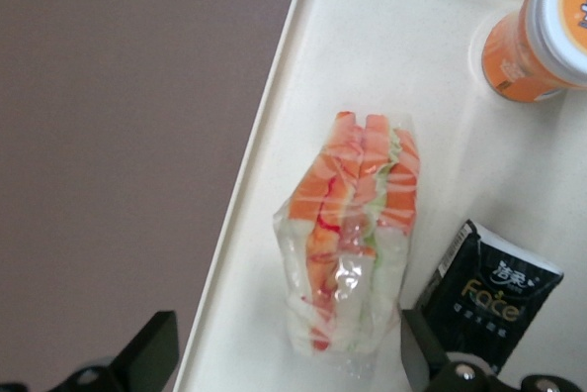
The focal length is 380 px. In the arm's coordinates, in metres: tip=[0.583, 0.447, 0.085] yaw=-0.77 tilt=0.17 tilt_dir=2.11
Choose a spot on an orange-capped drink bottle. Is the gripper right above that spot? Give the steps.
Orange-capped drink bottle: pixel (563, 23)
Where the gripper would land: (298, 302)
Offset right in the picture ≈ 0.102 m
Offset up in the picture ≈ 0.110 m
Picture right, in the arm's axes = (cos(yaw), sin(yaw)) = (cos(-0.77), sin(-0.77)) = (0.718, -0.696)
Picture up, in the arm's axes = (-sin(yaw), cos(yaw)) = (0.696, 0.718)
Move = offset right * picture right + offset up * picture up = 0.102 * (0.718, -0.696) + 0.110 * (0.696, 0.718) = (0.150, 0.008) m
Goal = tip + move = (0.583, 0.447) + (0.150, 0.008) = (0.733, 0.455) m
Length of the move = sqrt(0.150^2 + 0.008^2) = 0.150 m
Lined up (within 0.02 m)? 0.150 >= 0.02, so no
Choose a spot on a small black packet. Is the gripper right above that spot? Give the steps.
Small black packet: pixel (497, 286)
Where the gripper would land: (298, 302)
Offset right in the picture ≈ 0.096 m
Offset up in the picture ≈ -0.007 m (measured parallel to the ground, though from here the point appears above the landing spot)
Picture right, in the arm's axes = (cos(yaw), sin(yaw)) = (cos(-0.77), sin(-0.77)) = (0.718, -0.696)
Picture up, in the arm's axes = (-sin(yaw), cos(yaw)) = (0.696, 0.718)
Move = offset right * picture right + offset up * picture up = 0.096 * (0.718, -0.696) + (-0.007) * (0.696, 0.718) = (0.064, -0.072) m
Goal = tip + move = (0.583, 0.447) + (0.064, -0.072) = (0.647, 0.375) m
Length of the move = sqrt(0.064^2 + (-0.072)^2) = 0.096 m
Lined up (within 0.02 m)? 0.096 >= 0.02, so no
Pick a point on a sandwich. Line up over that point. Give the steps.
Sandwich: pixel (354, 237)
Where the gripper would land: (298, 302)
Offset right in the picture ≈ 0.027 m
Offset up in the picture ≈ 0.036 m
Picture right, in the arm's axes = (cos(yaw), sin(yaw)) = (cos(-0.77), sin(-0.77)) = (0.718, -0.696)
Picture up, in the arm's axes = (-sin(yaw), cos(yaw)) = (0.696, 0.718)
Move = offset right * picture right + offset up * picture up = 0.027 * (0.718, -0.696) + 0.036 * (0.696, 0.718) = (0.044, 0.007) m
Goal = tip + move = (0.583, 0.447) + (0.044, 0.007) = (0.627, 0.454) m
Length of the move = sqrt(0.044^2 + 0.007^2) = 0.045 m
Already lined up (within 0.02 m)? 0.045 >= 0.02, so no
